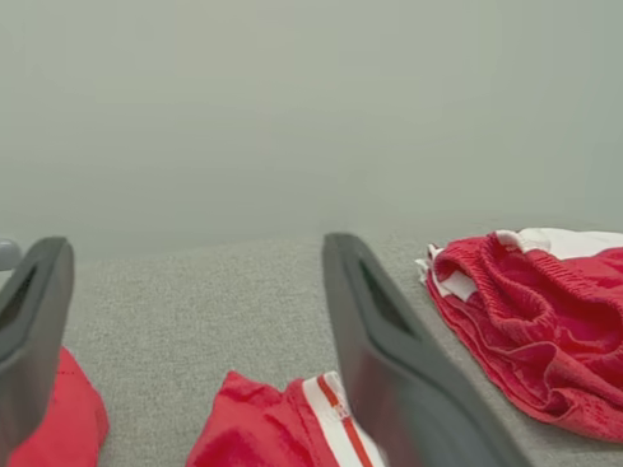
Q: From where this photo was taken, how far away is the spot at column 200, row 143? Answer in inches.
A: About 29.6 inches
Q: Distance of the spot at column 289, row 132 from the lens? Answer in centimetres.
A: About 77.7 centimetres
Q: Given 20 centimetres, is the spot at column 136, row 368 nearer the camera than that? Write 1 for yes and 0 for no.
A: 0
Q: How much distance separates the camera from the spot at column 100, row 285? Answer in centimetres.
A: About 41.6 centimetres
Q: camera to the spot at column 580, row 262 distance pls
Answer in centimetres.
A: About 37.3 centimetres
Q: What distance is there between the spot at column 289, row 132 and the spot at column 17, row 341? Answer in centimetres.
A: About 71.0 centimetres
